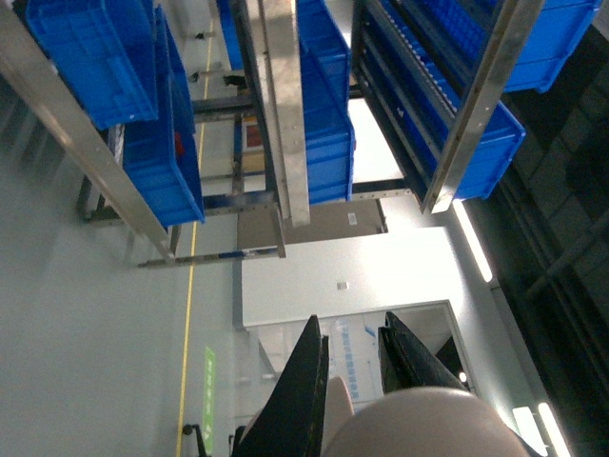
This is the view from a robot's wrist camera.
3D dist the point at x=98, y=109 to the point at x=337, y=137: 0.670 meters
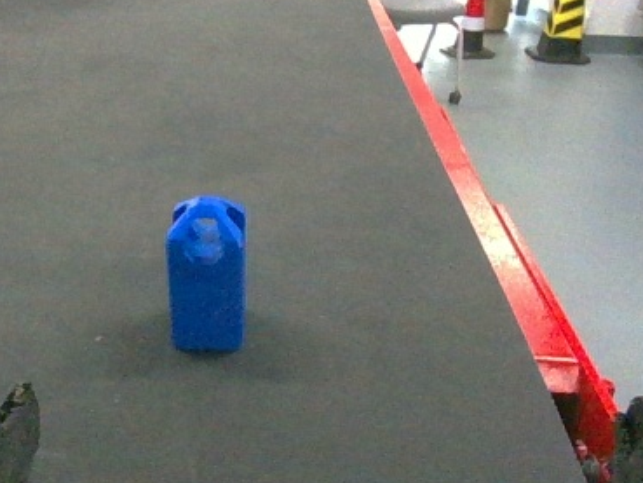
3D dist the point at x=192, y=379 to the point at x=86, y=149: 0.392 meters
